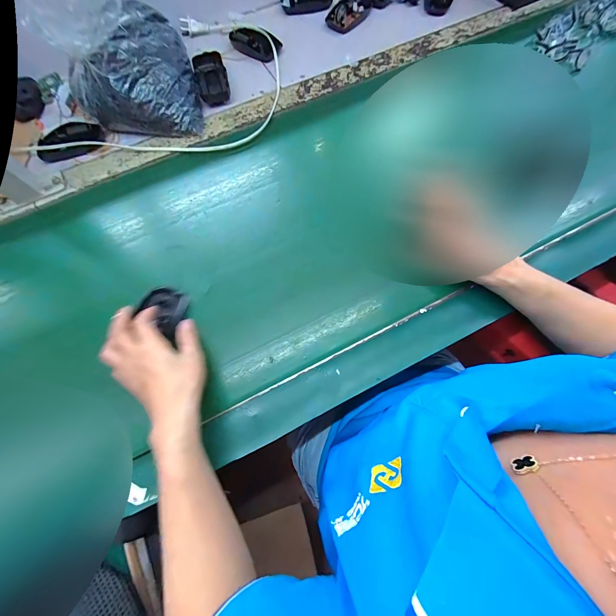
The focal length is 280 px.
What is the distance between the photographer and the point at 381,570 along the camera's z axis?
146 millimetres

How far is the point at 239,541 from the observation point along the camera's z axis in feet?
0.91

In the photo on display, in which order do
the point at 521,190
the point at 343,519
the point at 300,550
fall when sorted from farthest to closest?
1. the point at 521,190
2. the point at 300,550
3. the point at 343,519

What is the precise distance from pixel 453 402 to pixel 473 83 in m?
0.65

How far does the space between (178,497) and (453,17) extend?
95.3 cm

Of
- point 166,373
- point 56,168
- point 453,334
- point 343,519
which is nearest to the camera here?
point 343,519

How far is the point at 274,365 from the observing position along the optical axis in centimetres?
60.5

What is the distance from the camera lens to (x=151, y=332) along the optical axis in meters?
0.32

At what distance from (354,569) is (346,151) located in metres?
0.80

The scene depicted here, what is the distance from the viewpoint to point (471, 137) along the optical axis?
25.95 inches

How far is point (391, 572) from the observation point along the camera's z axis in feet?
0.47

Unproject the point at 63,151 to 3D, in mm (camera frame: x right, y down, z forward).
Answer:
(-395, -253, 452)

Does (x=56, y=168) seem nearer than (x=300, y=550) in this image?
Yes

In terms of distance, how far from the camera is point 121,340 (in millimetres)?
321

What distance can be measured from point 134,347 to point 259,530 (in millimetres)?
522

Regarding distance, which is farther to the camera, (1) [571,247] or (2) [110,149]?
(2) [110,149]

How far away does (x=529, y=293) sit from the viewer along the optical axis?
1.079 ft

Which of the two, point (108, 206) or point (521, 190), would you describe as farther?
point (521, 190)

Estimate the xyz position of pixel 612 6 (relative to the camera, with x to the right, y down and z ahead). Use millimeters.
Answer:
(570, -564, 524)

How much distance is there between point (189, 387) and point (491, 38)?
0.80 m

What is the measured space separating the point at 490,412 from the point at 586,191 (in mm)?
852

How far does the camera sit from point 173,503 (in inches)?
9.76

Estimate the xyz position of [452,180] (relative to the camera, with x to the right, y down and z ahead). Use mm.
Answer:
(396, -350, 766)
